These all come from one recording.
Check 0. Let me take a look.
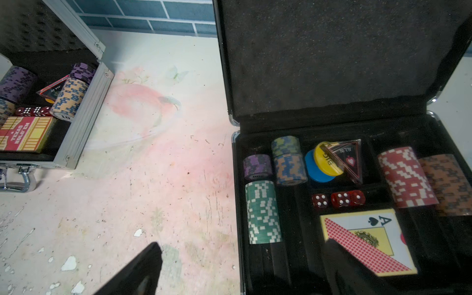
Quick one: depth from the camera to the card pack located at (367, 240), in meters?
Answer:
0.197
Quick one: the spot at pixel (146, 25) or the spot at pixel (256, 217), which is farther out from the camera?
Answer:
spot at pixel (146, 25)
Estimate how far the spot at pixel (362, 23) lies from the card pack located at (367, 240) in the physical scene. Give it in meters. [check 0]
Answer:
0.238
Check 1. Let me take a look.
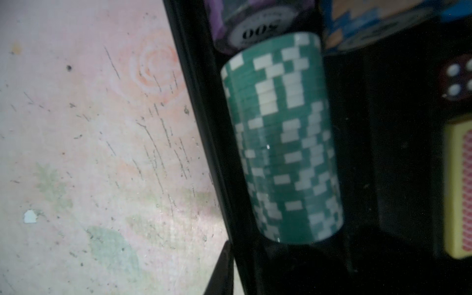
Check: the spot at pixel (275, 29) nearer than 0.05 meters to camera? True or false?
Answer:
false
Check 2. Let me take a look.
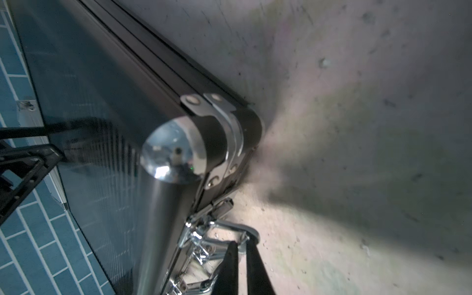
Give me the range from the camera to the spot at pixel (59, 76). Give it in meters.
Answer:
0.103
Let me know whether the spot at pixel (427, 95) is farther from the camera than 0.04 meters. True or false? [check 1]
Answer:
true
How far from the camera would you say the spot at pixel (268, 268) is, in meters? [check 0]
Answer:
0.217
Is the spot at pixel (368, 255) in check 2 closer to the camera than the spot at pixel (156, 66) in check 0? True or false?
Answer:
true
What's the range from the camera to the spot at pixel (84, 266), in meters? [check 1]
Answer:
0.130
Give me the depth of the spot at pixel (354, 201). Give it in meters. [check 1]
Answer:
0.100
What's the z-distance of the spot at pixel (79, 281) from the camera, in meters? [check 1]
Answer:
0.133
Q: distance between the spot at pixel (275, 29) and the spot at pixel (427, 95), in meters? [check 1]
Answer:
0.084
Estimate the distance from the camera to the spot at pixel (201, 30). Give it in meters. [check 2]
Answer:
0.111
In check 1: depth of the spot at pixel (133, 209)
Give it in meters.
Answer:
0.119
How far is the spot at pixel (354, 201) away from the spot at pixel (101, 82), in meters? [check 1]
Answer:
0.171
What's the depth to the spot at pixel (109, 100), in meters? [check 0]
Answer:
0.345
